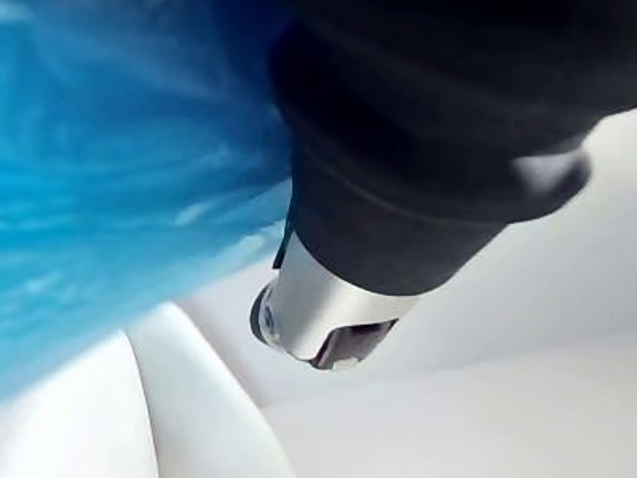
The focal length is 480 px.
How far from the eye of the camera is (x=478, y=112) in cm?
11.3

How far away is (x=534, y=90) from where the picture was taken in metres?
0.103

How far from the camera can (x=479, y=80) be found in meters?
0.102

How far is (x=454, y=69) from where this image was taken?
101mm
